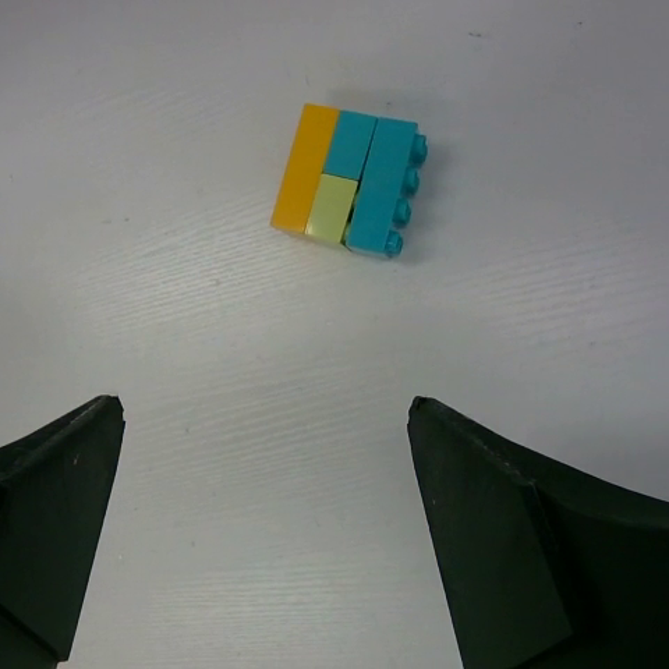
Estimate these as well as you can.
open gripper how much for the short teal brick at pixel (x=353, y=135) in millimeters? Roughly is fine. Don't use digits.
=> eighteen millimetres
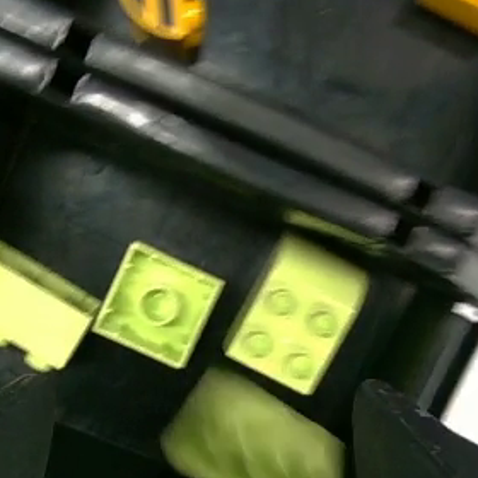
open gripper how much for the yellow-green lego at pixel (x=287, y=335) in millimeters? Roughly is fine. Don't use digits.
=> thirty-four millimetres
